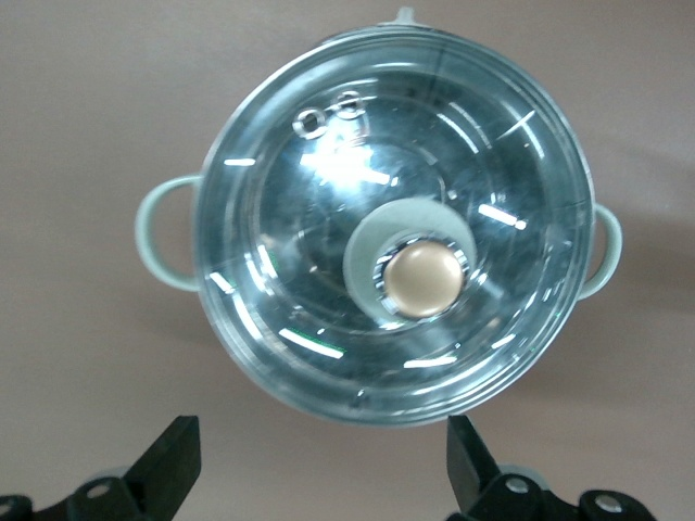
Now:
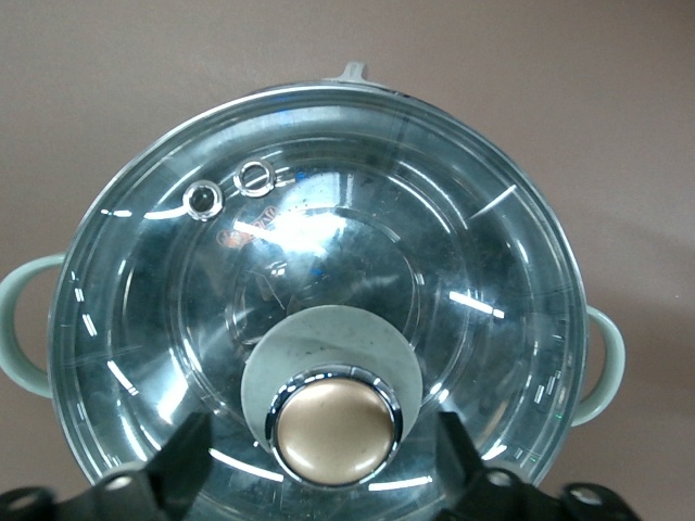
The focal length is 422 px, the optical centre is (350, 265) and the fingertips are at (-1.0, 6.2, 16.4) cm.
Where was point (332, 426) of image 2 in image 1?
[424, 273]
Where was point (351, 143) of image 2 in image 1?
[398, 79]
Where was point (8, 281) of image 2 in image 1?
[148, 199]
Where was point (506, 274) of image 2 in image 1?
[528, 189]
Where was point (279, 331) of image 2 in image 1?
[372, 219]
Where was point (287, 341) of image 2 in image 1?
[378, 225]
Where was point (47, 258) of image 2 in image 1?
[178, 179]
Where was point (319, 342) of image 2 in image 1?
[402, 225]
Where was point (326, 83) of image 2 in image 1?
[385, 26]
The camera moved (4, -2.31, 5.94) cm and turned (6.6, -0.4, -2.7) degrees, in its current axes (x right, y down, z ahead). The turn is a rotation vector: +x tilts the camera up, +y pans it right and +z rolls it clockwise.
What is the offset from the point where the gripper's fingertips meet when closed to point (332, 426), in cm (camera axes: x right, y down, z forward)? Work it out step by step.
Same point in image 1: (424, 273)
Lens distortion: small
Without the rotation = (424, 273) rotated by (-6.6, 0.4, 2.7) degrees = (426, 326)
Shift in y = 326 − 426 = -100 px
Pixels from centre = 326 − 265 = 61 px
Depth = (focal length × move down − pixels from centre × move ahead) / shift = (422 × (-2.31) − 61 × 5.94) / (-100) = (-974.82 − 362.34) / (-100) = -1337.16 / (-100) = 13.4 cm
Right of the camera = (x − centre x) × depth / focal length = (332 − 350) × 13.4 / 422 = -0.6 cm
Down from the camera = (y − centre y) × depth / focal length = (426 − 265) × 13.4 / 422 = 5.1 cm
From the fingertips = (right, down, depth) − fingertips = (-0.6, 5.1, 13.4) − (-1.0, 6.2, 16.4) = (0.4, -1.1, -3.0) cm
Between the fingers? maybe
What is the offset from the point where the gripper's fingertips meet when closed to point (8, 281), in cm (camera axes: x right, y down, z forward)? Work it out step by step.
Same point in image 1: (148, 199)
Lens distortion: small
Without the rotation = (148, 199) rotated by (-6.6, 0.4, 2.7) degrees = (156, 239)
Shift in x = 156 − 8 = 148 px
Pixels from centre = 156 − 350 = -194 px
Depth = (focal length × move right − pixels from centre × move ahead) / shift = (422 × 4 − (-194) × 5.94) / 148 = (1688 − (-1152.36)) / 148 = 2840.36 / 148 = 19.2 cm
Right of the camera ≈ -15.8 cm
Down from the camera ≈ 0.8 cm
From the fingertips = (right, down, depth) − fingertips = (-15.8, 0.8, 19.2) − (-1.0, 6.2, 16.4) = (-14.8, -5.4, 2.8) cm
Between the fingers? no
